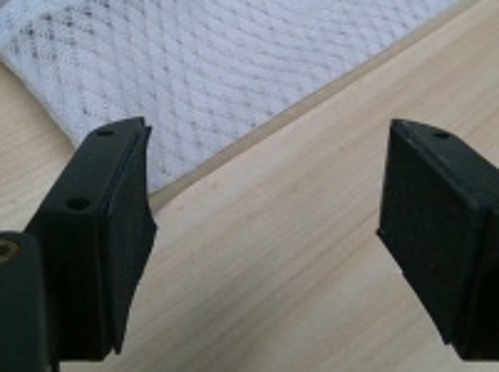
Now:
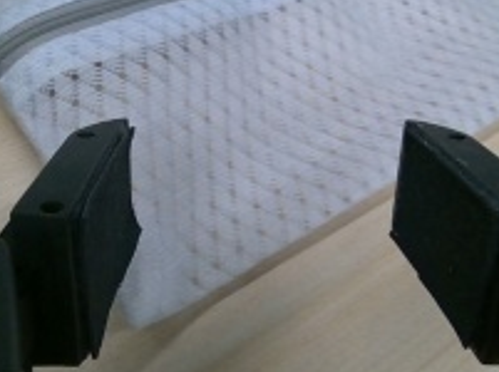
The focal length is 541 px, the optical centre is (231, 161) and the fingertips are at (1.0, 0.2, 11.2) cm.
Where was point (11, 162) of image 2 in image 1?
[1, 96]
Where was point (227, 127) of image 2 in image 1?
[180, 53]
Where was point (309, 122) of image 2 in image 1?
[249, 47]
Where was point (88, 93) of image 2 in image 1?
[61, 29]
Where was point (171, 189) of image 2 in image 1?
[137, 99]
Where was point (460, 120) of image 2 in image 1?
[377, 35]
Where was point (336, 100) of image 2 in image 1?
[272, 29]
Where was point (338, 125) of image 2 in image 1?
[275, 47]
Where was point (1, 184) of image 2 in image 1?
out of view
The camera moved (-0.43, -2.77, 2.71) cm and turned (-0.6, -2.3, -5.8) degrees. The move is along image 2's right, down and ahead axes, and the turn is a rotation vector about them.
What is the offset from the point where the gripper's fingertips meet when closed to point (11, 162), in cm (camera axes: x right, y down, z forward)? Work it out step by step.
Match in image 1: (1, 96)
Lens distortion: small
Corrected for the turn = (1, 96) rotated by (0.6, 2.3, 5.8) degrees = (34, 70)
Parallax in y = 70 − 162 = -92 px
Pixels from centre = 70 − 161 = -91 px
Depth = (focal length × move down − pixels from centre × move ahead) / parallax = (541 × (-2.77) − (-91) × 2.71) / (-92) = (-1498.57 − (-246.61)) / (-92) = -1251.96 / (-92) = 13.6 cm
Right of the camera = (x − centre x) × depth / focal length = (11 − 231) × 13.6 / 541 = -5.5 cm
Down from the camera = (y − centre y) × depth / focal length = (162 − 161) × 13.6 / 541 = 0.0 cm
Offset = (right, down, depth) − fingertips = (-5.5, 0.0, 13.6) − (1.0, 0.2, 11.2) = (-6.5, -0.2, 2.4) cm
Is that point where the fingertips would close? no
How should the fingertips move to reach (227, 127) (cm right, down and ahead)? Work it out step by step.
Match in image 1: (180, 53)
Lens distortion: small
Corrected for the turn = (180, 53) rotated by (0.6, 2.3, 5.8) degrees = (213, 44)
Parallax in y = 44 − 127 = -83 px
Pixels from centre = 44 − 161 = -117 px
Depth = (focal length × move down − pixels from centre × move ahead) / parallax = (541 × (-2.77) − (-117) × 2.71) / (-83) = (-1498.57 − (-317.07)) / (-83) = -1181.5 / (-83) = 14.2 cm
Right of the camera = (x − centre x) × depth / focal length = (227 − 231) × 14.2 / 541 = -0.1 cm
Down from the camera = (y − centre y) × depth / focal length = (127 − 161) × 14.2 / 541 = -0.9 cm
Offset = (right, down, depth) − fingertips = (-0.1, -0.9, 14.2) − (1.0, 0.2, 11.2) = (-1.1, -1.1, 3.0) cm
Is that point where the fingertips would close? no
